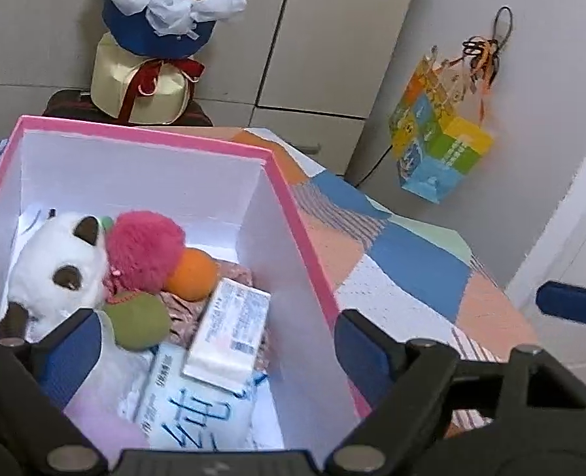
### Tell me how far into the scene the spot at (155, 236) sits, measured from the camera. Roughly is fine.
31cm

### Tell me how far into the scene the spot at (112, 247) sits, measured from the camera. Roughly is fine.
30cm

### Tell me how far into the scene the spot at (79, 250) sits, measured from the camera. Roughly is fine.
29cm

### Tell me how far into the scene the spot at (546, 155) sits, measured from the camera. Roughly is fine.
80cm

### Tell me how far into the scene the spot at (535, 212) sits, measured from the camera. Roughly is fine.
82cm

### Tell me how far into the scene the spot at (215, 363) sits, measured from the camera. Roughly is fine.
29cm

